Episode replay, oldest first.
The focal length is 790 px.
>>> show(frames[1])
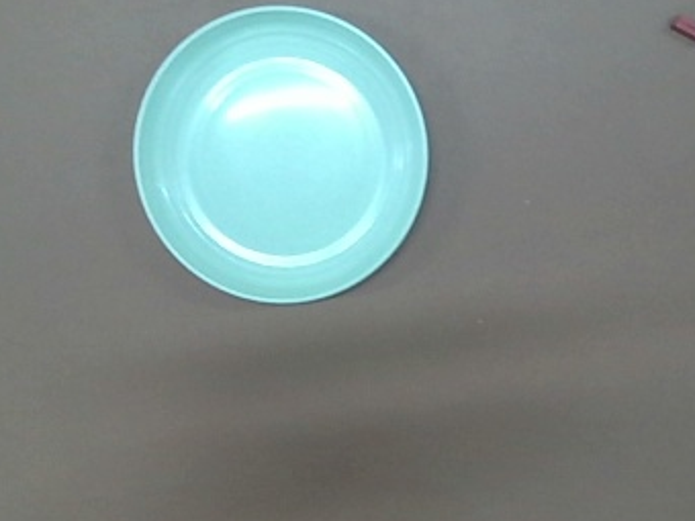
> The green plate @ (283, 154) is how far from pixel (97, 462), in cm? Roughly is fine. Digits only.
27
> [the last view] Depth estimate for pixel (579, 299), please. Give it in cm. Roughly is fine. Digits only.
57
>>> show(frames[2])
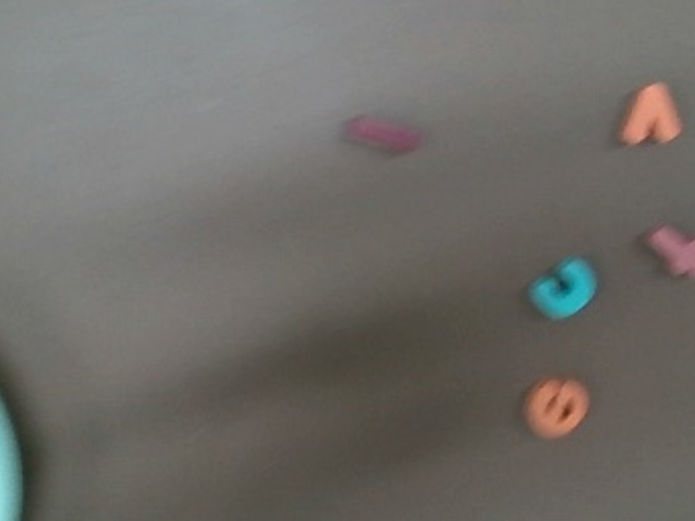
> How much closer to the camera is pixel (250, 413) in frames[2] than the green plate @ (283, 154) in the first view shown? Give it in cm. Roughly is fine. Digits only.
19
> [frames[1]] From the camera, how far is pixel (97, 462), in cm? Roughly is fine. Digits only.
59
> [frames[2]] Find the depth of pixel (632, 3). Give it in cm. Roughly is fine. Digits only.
34
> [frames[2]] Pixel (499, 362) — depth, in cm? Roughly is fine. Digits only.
37
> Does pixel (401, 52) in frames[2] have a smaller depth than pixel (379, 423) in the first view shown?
yes
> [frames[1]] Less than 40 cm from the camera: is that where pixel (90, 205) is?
no
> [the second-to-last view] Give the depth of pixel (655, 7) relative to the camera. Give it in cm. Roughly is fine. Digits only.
54
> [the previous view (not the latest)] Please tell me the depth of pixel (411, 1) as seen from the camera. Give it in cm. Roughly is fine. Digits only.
54
